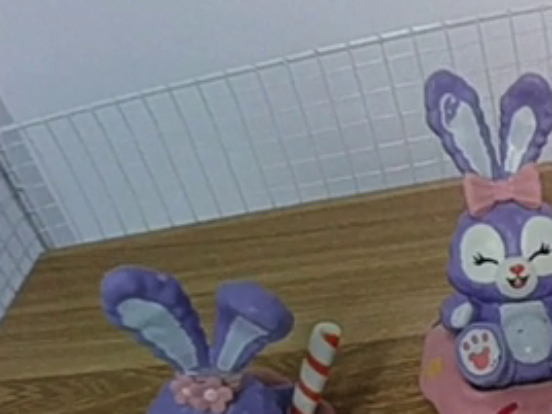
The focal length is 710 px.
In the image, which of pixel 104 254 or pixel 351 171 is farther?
pixel 351 171

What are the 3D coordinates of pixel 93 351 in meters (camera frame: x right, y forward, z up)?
(-0.072, 0.270, -0.057)

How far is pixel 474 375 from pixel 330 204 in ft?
0.487

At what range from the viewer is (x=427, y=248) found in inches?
10.44

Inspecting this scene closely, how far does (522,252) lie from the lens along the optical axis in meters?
0.182

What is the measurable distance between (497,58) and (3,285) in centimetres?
43.1

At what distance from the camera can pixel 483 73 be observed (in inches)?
22.69

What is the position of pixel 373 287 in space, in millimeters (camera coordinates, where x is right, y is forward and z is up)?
(36, 255, -29)

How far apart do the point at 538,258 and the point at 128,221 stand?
0.715 metres

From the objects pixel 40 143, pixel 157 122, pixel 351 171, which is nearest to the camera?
pixel 351 171

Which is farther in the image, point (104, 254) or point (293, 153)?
point (293, 153)

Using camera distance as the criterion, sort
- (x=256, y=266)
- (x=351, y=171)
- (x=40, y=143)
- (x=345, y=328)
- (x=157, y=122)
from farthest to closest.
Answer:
1. (x=40, y=143)
2. (x=157, y=122)
3. (x=351, y=171)
4. (x=256, y=266)
5. (x=345, y=328)

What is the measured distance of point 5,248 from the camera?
32.7 cm

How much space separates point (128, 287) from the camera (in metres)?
0.133

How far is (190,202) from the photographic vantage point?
792mm

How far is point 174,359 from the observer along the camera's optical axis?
151mm

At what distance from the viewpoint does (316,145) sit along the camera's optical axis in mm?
683

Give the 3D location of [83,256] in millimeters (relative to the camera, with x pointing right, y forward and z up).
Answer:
(-94, 335, -23)

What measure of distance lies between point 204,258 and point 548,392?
6.73 inches

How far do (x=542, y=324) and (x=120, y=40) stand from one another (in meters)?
0.593

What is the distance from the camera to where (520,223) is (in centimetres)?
18.4

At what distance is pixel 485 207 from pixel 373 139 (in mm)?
471
